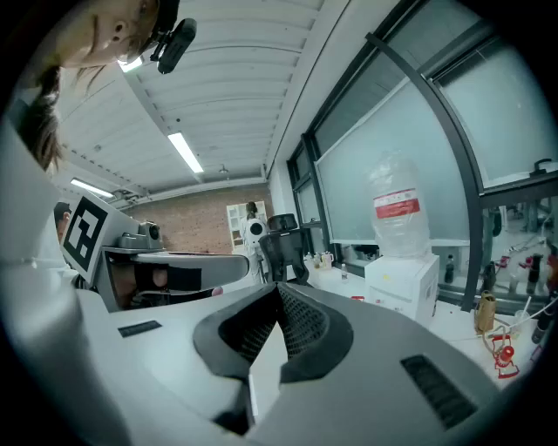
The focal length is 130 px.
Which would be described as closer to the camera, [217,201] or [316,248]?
[316,248]

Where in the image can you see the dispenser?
(402, 281)

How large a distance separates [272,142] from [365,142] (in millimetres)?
1915

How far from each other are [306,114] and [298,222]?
198.1 cm

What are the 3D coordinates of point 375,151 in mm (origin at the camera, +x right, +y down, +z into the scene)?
(865, -626, 944)

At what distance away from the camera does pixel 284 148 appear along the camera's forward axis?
2405mm

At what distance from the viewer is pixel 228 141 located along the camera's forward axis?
218.5 centimetres

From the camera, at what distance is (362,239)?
1.316 metres

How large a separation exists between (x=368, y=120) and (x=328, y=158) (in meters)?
0.747

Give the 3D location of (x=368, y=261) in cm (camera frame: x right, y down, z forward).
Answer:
(107.3, 49.5, 136.6)

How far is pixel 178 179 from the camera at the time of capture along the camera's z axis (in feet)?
9.708

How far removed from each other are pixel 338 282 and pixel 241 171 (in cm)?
345.2

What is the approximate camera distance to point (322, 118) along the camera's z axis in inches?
60.30

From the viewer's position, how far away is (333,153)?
1.507m

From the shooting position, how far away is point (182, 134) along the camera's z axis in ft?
4.320

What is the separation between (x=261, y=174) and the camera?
3.760 meters

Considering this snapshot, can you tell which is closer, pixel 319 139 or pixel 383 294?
pixel 383 294

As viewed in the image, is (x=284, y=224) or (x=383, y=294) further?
(x=284, y=224)
